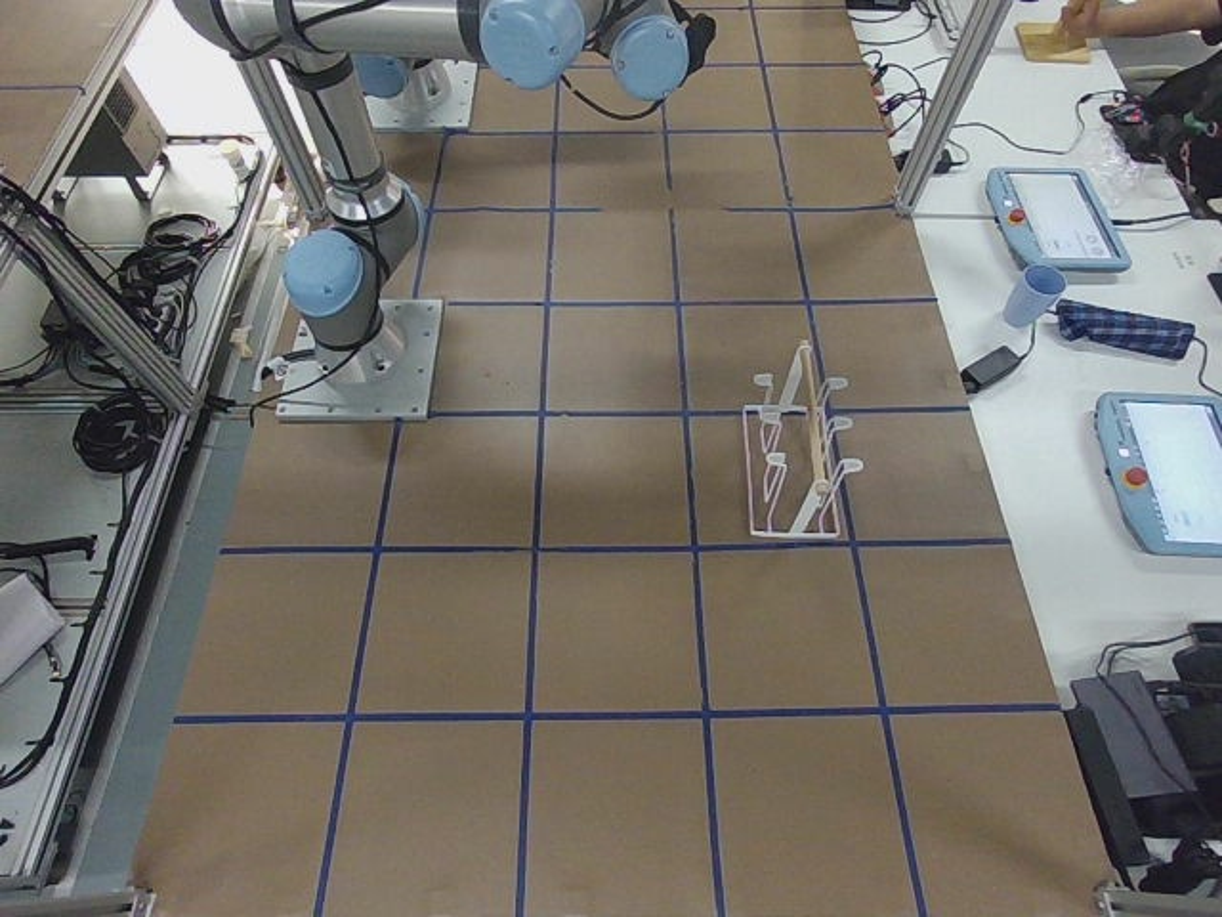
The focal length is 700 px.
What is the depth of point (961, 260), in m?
1.450
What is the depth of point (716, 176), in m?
1.464
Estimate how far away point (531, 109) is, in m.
1.578
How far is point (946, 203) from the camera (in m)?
1.525
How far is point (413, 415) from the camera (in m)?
1.178
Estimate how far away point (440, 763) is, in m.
0.918
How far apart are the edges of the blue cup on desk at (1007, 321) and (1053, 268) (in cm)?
12.3
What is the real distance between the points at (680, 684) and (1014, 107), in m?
1.619
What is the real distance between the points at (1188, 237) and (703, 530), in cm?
127.4
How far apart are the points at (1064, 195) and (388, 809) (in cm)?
172.7
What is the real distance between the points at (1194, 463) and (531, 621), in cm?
112.9
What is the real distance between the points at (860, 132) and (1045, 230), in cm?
43.4
